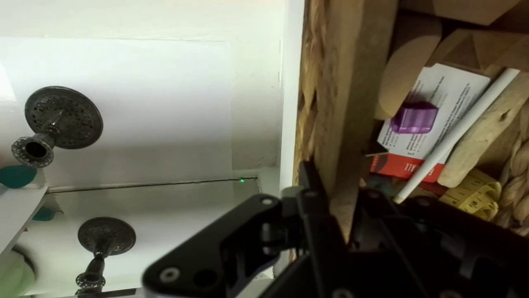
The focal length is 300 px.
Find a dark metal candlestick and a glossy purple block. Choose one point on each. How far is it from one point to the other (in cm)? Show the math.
Dark metal candlestick: pixel (62, 120), depth ~ 39.6 cm
Glossy purple block: pixel (414, 118), depth ~ 20.6 cm
Gap across the image ~ 36.7 cm
Depth gap = 39.6 - 20.6 = 19.0 cm
Total distance = sqrt(gap across the image**2 + depth gap**2) = sqrt(36.7**2 + 19.0**2) = 41.3 cm
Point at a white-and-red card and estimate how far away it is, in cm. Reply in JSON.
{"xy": [450, 92], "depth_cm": 21.0}
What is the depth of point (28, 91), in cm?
39.3
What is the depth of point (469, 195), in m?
0.237
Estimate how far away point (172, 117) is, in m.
0.441
